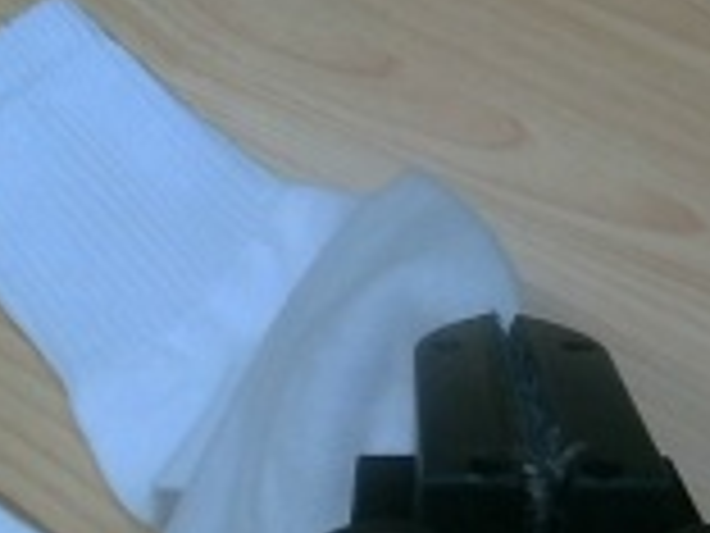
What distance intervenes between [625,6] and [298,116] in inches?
3.81

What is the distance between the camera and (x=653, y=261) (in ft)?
0.78

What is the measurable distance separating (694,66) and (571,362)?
0.19m

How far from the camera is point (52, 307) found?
24.8cm

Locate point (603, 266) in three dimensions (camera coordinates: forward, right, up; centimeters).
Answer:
(24.0, 6.1, 0.0)

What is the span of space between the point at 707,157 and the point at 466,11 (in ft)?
0.26

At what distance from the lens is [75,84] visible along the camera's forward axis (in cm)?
28.2

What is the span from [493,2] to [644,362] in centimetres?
11.6

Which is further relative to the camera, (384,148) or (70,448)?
(384,148)

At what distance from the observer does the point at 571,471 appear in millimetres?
77

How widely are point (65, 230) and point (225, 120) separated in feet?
0.17

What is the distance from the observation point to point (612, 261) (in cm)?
24.0

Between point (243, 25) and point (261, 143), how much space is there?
4.2cm

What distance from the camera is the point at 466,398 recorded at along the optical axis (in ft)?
0.30

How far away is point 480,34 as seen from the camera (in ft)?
0.92

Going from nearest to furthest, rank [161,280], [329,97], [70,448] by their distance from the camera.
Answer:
1. [70,448]
2. [161,280]
3. [329,97]

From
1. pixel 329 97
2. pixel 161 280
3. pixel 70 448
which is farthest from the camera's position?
pixel 329 97

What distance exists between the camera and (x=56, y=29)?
0.29m

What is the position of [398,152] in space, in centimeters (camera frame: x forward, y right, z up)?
(26.2, 1.2, 2.9)

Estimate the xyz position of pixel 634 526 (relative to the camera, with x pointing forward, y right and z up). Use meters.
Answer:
(0.075, 0.022, -0.020)

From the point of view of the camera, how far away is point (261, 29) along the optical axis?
0.946 feet

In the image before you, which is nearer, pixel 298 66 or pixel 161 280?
pixel 161 280
